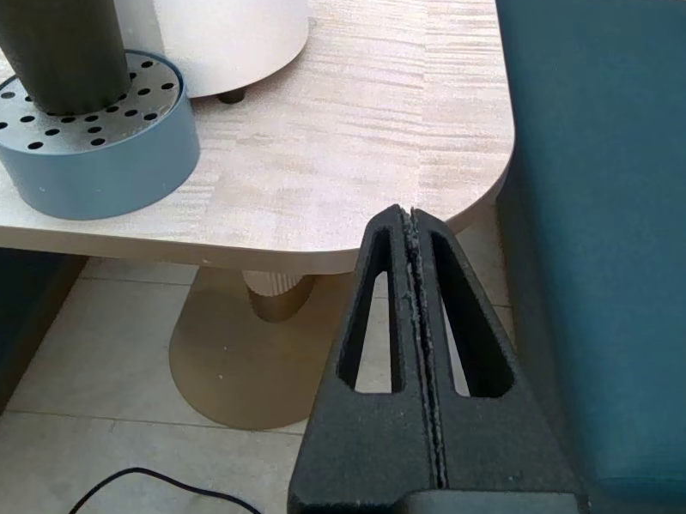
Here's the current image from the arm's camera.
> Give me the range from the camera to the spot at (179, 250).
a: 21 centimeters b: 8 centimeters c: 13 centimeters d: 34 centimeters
d
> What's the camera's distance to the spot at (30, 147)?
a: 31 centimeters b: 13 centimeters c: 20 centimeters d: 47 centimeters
a
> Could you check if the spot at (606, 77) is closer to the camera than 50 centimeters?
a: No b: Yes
a
